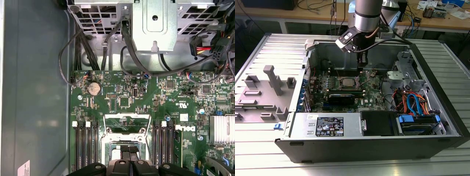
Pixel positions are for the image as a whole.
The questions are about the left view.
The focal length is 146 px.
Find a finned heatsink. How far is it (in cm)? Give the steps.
Location: (222, 128)
Edge pixels: (222, 115), (222, 143)
Apparent size = 143 - 115 = 28 px
Actual size ≈ 4.4 cm
Distance = focal length × actual size / apparent size = 146 × 4.4 / 28 = 22.9 cm
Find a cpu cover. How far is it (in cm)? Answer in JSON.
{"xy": [127, 124], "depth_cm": 23.5}
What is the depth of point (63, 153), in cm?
21.8
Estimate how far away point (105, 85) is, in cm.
23.7
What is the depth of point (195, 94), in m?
0.233
